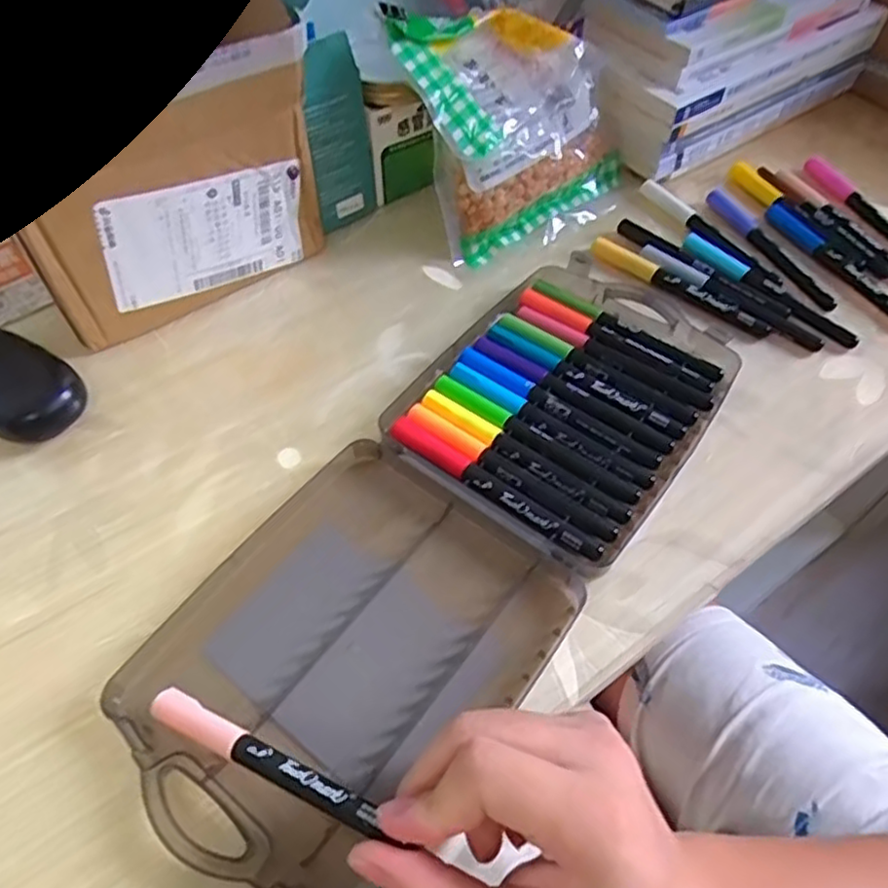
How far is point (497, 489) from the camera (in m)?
0.36
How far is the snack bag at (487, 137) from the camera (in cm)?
47.8
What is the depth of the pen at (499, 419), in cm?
38.2
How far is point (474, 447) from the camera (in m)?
0.36
